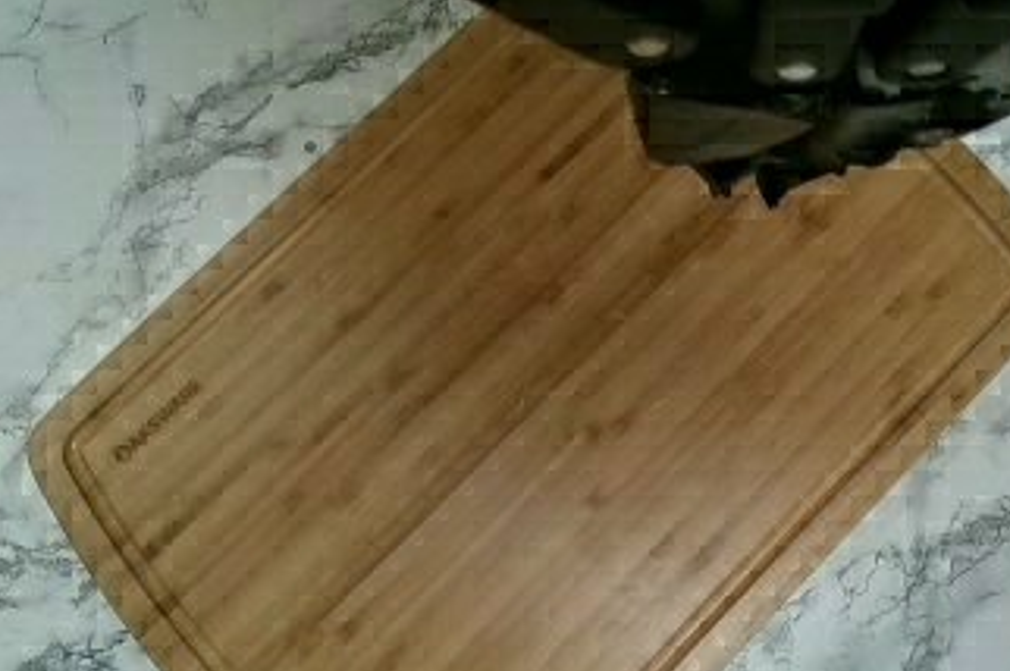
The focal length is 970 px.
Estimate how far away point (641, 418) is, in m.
0.431
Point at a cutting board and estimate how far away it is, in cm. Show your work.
Pixel: (556, 418)
Edge pixels: (324, 157), (762, 623)
Size in the image = √((762 − 324)² + (623 − 157)²) = 640 px
Physical size ≈ 29.5 cm
Depth = focal length × physical size / size in the image = 970 × 29.5 / 640 = 44.7 cm
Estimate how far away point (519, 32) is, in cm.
47.2
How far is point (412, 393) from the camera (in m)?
0.438
